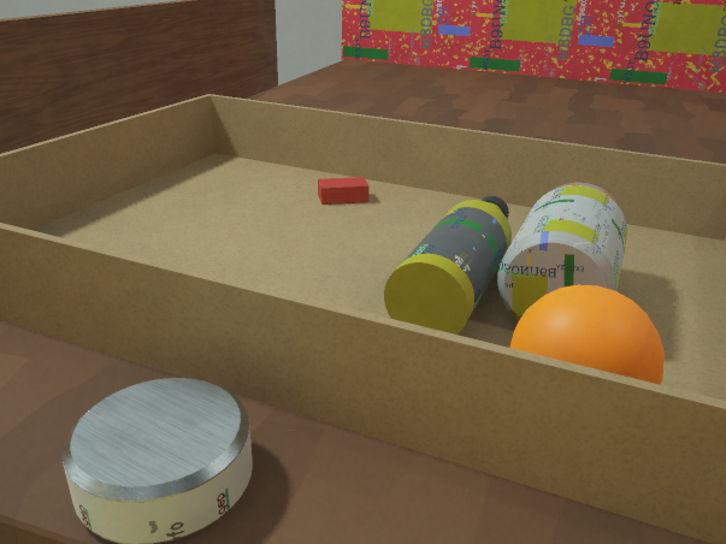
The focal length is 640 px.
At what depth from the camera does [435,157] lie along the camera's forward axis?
0.693 meters

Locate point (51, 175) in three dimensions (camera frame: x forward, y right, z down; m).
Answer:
(0.596, -0.286, -0.089)

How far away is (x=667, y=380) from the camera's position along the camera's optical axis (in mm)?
402

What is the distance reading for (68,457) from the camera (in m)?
0.292

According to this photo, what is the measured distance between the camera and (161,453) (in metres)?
0.293

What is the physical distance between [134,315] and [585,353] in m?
0.265

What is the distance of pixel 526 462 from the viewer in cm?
31.9

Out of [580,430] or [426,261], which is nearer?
[580,430]

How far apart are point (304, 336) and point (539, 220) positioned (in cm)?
19.6

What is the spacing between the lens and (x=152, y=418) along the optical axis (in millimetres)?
314

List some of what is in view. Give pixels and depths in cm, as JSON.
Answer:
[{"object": "jar", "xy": [564, 246], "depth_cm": 41.0}, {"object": "block", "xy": [343, 190], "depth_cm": 66.0}, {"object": "bottle", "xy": [450, 266], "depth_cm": 41.4}]

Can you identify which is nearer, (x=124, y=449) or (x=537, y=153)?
(x=124, y=449)

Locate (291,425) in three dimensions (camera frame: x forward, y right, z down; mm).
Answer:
(363, -40, 87)

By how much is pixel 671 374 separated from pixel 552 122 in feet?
2.296

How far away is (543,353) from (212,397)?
17.1 cm

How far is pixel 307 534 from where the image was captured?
29.6 centimetres

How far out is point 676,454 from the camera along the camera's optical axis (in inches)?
11.13
